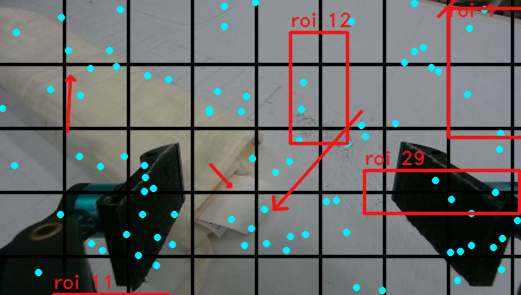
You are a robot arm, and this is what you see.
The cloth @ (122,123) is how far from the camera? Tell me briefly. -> Roughly 0.165 m from the viewpoint.
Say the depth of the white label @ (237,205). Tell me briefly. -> Maybe 0.142 m.
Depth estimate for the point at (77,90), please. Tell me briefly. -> 0.181 m, roughly.
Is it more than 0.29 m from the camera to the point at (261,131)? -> no
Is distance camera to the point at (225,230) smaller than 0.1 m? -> no
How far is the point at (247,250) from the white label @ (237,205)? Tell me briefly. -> I get 0.023 m.
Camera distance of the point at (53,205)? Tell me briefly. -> Around 0.149 m.
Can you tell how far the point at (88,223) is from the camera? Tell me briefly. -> Estimated at 0.068 m.
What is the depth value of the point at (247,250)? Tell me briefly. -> Around 0.134 m.
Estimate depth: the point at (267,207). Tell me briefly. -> It's roughly 0.147 m from the lens.
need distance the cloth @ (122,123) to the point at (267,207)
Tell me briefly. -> About 0.103 m.
